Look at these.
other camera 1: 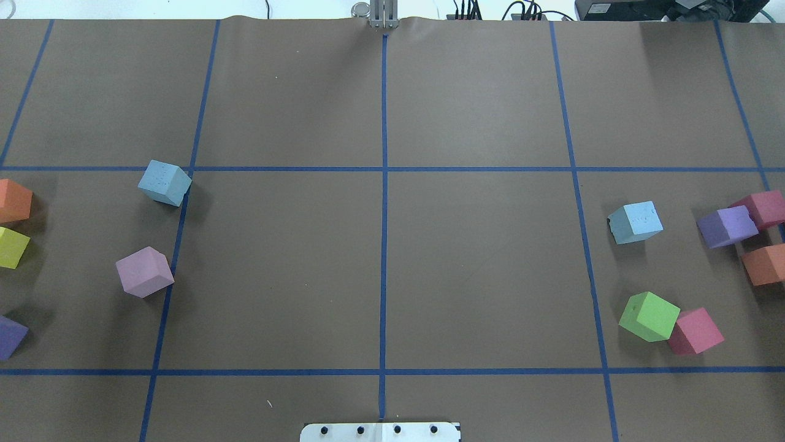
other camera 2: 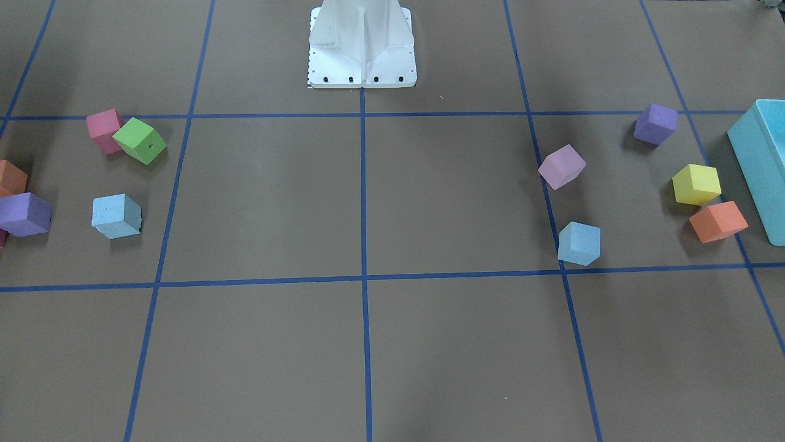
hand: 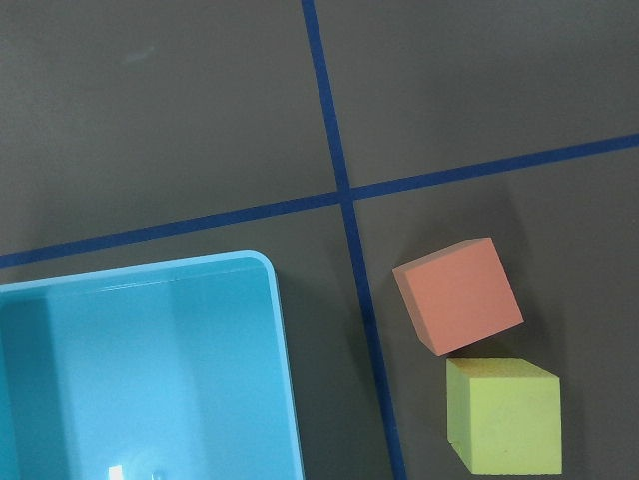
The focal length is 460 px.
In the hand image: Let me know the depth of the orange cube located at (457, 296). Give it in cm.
31.1
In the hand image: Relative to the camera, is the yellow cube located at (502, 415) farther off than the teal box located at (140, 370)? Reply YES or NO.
NO.
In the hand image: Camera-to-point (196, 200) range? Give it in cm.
37.3
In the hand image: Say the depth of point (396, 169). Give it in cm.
37.2
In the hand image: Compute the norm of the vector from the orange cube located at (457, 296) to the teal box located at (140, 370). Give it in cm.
25.0
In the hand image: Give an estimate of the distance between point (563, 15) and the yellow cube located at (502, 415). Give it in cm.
31.5
